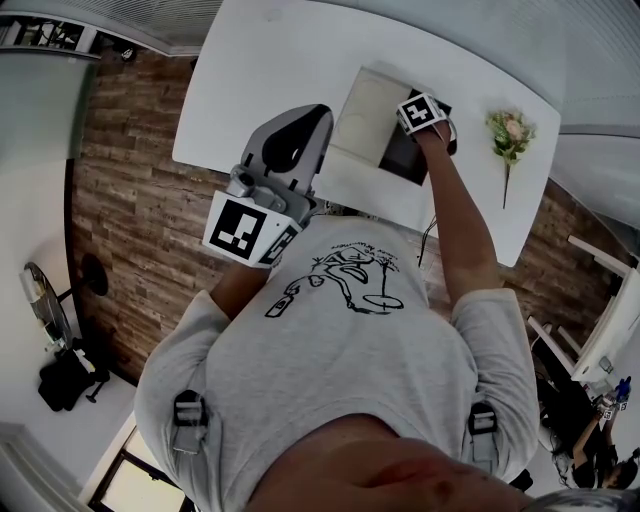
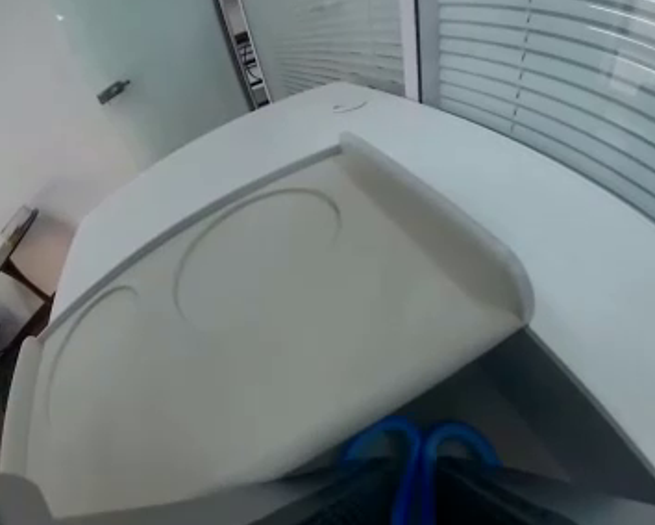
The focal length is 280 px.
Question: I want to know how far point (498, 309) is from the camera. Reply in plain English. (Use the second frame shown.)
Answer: 2.8 in or so.

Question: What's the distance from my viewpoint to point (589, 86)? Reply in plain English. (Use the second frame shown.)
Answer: Roughly 7.5 in from the viewpoint.

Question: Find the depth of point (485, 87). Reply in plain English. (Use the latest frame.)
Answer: Around 12.6 in.

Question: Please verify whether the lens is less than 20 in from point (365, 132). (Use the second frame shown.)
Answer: Yes.

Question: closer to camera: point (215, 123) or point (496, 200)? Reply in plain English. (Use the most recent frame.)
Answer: point (496, 200)

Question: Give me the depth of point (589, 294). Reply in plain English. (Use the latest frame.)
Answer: Approximately 5.3 in.

